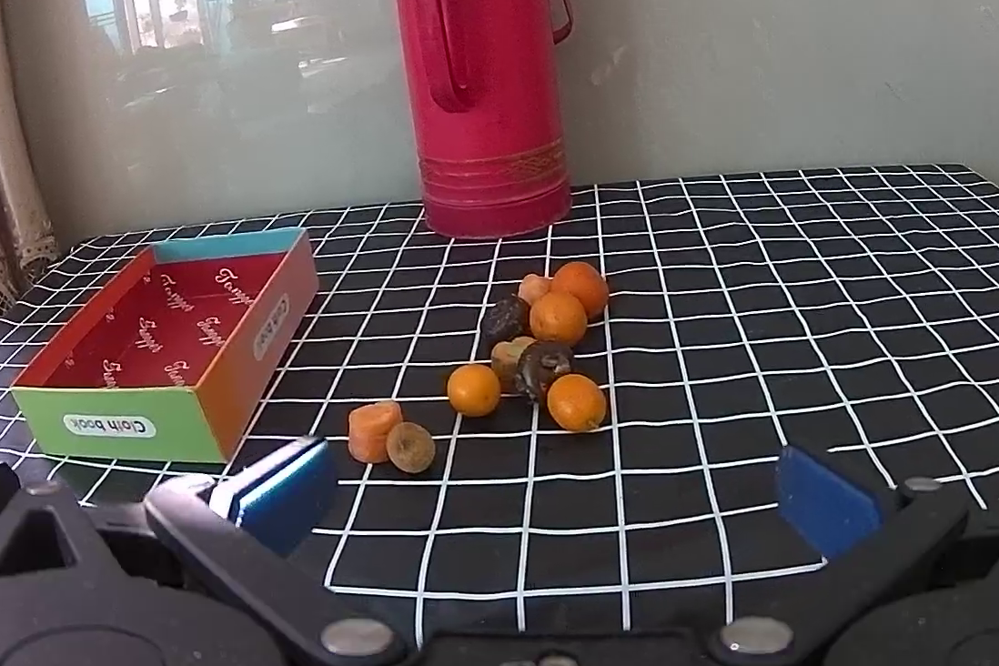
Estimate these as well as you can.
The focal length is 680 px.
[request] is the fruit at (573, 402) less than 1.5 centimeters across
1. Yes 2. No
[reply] 2.
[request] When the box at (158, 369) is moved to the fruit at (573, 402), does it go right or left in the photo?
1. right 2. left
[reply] 1.
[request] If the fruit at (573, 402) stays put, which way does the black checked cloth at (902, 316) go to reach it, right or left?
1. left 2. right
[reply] 1.
